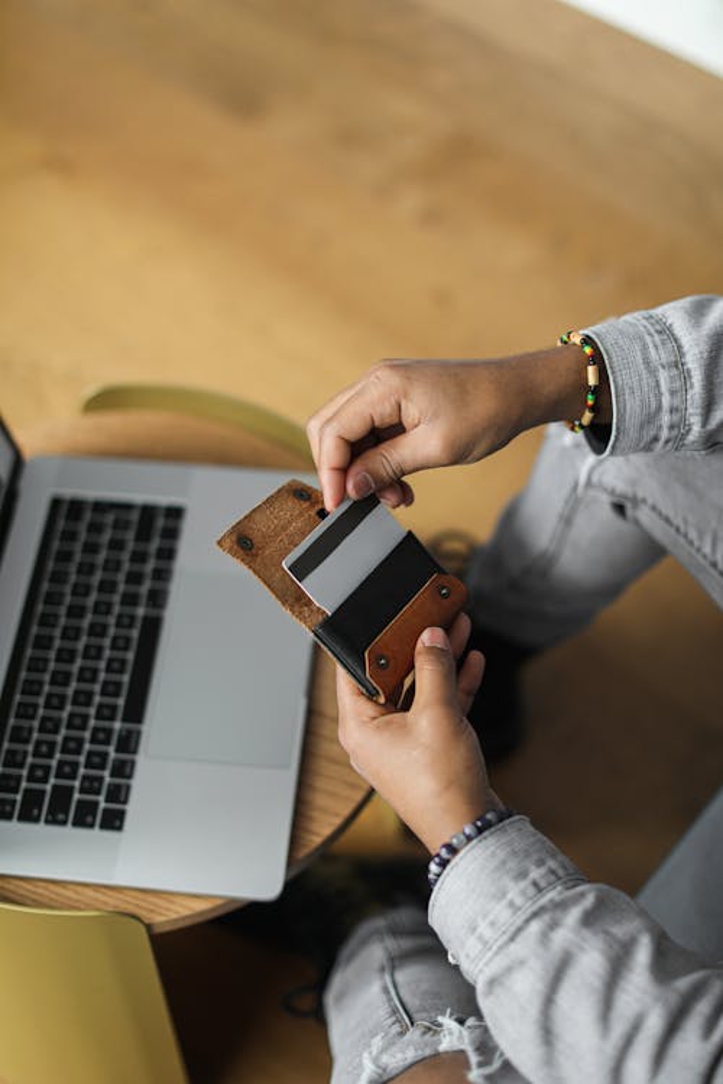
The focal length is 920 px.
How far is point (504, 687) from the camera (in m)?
1.34
